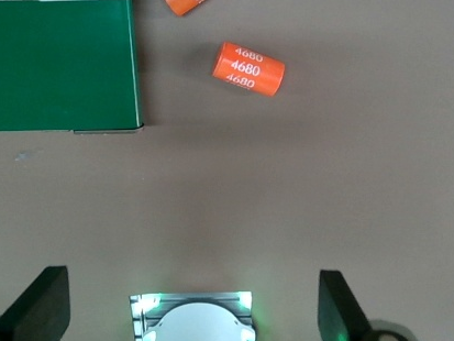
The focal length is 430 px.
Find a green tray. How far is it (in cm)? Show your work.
Location: (33, 63)
Edge pixels: (6, 1), (7, 130)
Span in the image = √((7 − 6)² + (130 − 1)²) = 129 px
Physical span ≈ 14.9 cm
Distance = focal length × physical span / span in the image = 430 × 14.9 / 129 = 49.7 cm
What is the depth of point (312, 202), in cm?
63.5
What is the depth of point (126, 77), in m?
0.49
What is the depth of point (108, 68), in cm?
48.2
